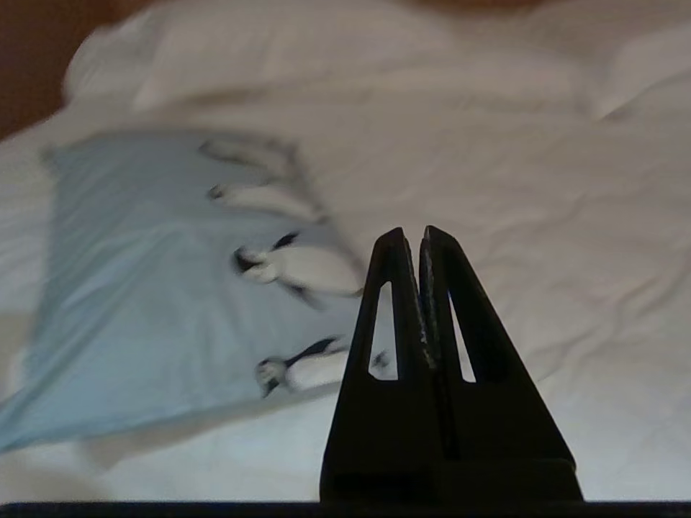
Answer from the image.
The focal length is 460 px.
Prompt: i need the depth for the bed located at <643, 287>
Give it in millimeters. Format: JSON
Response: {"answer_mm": 607}

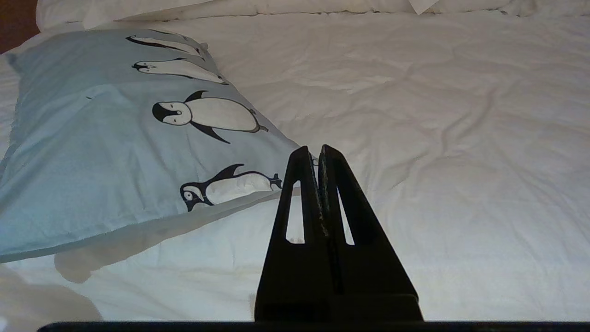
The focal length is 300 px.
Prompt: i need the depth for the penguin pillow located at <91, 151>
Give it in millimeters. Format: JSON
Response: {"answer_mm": 302}

